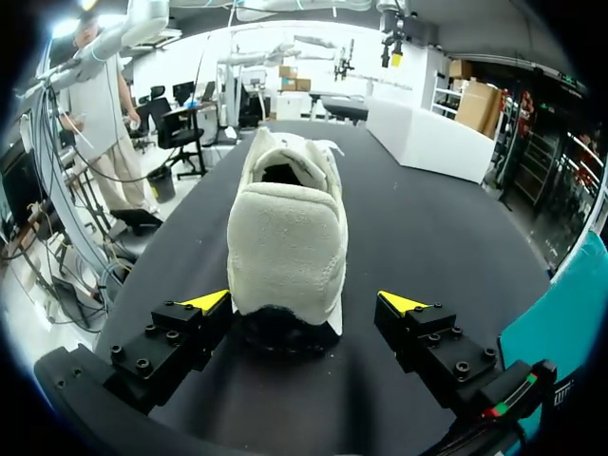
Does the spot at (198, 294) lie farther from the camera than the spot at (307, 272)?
yep
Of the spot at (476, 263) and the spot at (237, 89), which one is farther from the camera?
the spot at (237, 89)
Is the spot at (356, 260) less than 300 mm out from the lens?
yep
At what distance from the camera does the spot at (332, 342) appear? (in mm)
134 mm
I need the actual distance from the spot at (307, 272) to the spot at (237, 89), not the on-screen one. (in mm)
2338 mm
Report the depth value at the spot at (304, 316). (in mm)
96 mm
